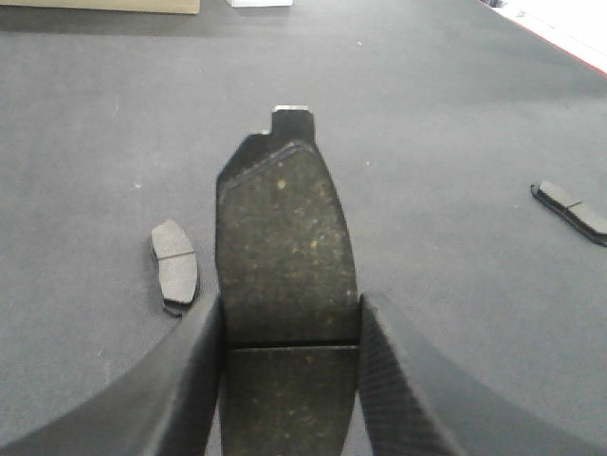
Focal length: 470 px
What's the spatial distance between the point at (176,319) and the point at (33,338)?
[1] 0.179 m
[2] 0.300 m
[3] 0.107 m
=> 3
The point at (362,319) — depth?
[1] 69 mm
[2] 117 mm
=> 2
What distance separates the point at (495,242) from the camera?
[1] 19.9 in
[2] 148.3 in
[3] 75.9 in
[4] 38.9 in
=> 1
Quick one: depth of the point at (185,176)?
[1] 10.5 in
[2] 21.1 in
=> 2
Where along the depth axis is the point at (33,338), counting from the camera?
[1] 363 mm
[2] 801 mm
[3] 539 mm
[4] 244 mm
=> 1
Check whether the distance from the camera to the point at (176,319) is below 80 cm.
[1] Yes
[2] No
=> 1
